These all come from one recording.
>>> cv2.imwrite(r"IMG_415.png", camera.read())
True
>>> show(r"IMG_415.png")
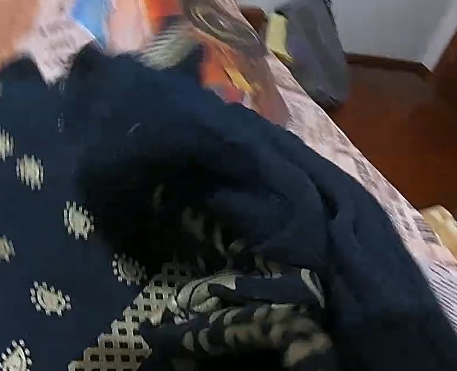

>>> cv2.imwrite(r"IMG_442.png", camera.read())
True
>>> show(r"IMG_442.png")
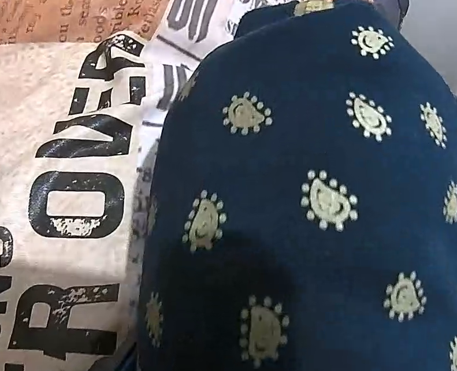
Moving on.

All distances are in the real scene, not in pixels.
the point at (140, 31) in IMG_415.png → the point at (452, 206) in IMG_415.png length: 1.21 m
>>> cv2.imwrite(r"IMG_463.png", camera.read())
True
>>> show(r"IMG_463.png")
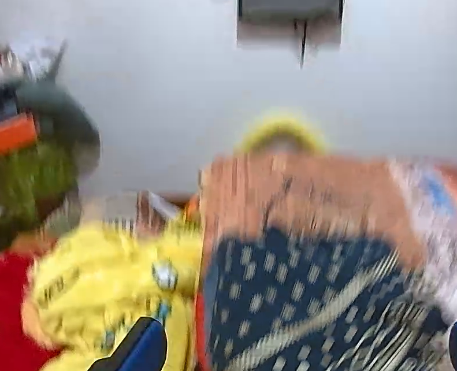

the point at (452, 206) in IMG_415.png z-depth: 1.12 m
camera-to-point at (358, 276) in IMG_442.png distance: 0.06 m
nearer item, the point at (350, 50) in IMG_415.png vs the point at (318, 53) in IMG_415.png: the point at (318, 53) in IMG_415.png
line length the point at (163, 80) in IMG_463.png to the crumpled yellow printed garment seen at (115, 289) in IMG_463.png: 1.18 m
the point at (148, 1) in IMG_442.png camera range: 0.19 m
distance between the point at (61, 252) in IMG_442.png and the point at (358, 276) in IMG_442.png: 0.11 m
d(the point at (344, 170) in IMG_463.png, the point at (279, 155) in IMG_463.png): 0.15 m
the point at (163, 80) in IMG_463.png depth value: 1.48 m
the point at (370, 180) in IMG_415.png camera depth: 0.31 m
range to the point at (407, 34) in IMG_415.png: 1.61 m
